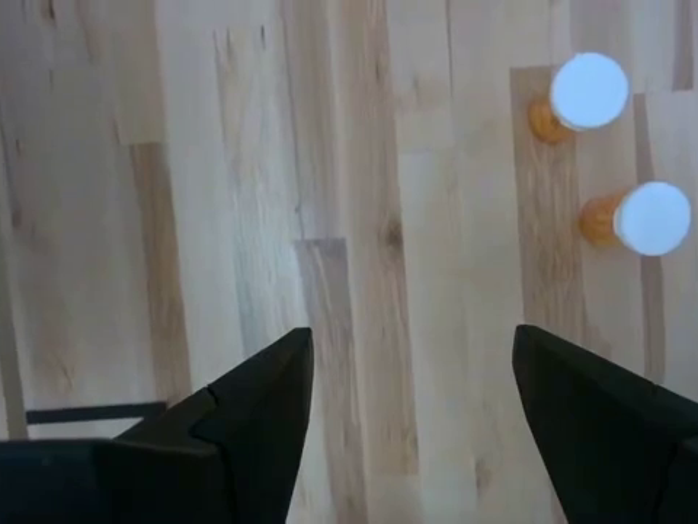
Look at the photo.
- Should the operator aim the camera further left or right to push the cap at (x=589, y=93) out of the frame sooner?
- left
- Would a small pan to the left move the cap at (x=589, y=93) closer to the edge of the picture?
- yes
